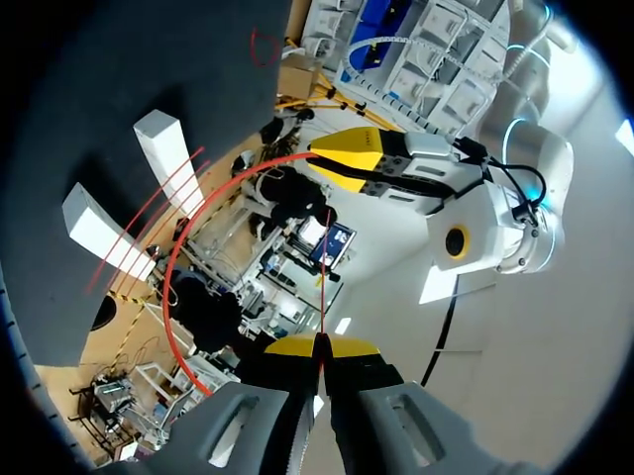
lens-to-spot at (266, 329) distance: 2.84 meters
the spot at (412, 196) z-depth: 0.17 meters
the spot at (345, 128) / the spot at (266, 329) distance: 2.97 meters
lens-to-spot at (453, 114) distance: 1.18 meters
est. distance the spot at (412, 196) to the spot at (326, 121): 2.66 meters
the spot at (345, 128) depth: 2.31 meters
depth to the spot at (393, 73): 1.11 meters
